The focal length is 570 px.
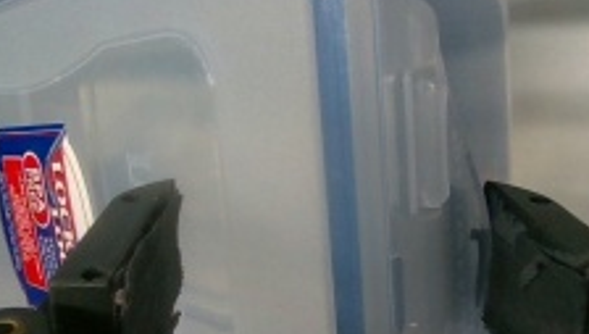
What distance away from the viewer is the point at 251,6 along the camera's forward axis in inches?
3.10

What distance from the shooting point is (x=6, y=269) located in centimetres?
18.0

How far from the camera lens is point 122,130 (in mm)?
111

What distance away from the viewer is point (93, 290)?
6.5 centimetres

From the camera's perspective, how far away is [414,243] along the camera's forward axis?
7.7cm

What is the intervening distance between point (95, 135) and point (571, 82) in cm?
13.9

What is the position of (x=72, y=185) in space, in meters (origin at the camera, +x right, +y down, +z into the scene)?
(-0.057, 0.005, 0.143)

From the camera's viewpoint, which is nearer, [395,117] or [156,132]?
[395,117]

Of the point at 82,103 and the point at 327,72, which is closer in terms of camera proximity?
the point at 327,72

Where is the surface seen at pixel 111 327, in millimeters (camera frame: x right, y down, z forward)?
(-22, 19, 66)

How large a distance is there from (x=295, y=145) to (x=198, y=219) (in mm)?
25

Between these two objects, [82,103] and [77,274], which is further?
[82,103]

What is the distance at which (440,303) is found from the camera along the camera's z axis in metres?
0.083

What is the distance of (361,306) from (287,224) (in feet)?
0.050

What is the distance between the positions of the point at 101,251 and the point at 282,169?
0.087 ft

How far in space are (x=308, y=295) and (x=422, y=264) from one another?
16mm

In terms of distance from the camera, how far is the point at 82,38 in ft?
0.375

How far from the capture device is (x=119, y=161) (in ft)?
0.382

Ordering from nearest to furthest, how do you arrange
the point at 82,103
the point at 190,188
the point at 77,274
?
the point at 77,274 < the point at 190,188 < the point at 82,103

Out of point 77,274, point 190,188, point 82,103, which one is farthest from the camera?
point 82,103

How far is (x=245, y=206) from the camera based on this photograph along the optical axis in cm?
8.5

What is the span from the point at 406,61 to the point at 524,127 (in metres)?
0.122

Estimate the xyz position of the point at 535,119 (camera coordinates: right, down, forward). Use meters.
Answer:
(0.073, -0.014, 0.179)
